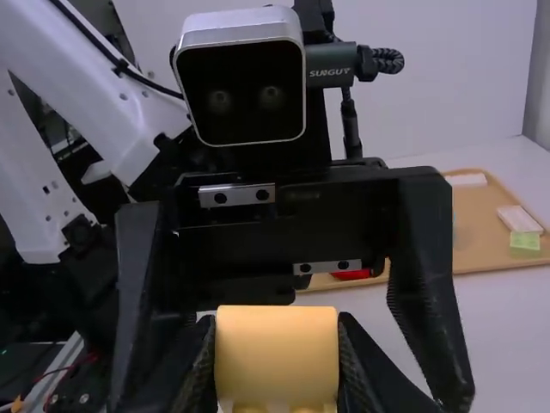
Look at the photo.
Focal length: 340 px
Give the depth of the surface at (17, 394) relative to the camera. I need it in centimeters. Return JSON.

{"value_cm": 46.6}

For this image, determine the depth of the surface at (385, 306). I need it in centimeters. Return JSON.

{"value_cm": 42.8}

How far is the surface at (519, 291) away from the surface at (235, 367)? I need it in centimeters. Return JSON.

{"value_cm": 43.8}

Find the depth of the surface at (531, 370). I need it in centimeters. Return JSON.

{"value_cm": 32.1}

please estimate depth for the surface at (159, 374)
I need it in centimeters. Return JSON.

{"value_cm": 6.2}

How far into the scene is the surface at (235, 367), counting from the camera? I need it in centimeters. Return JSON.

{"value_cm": 8.5}

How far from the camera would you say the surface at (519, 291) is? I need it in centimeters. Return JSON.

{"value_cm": 39.8}

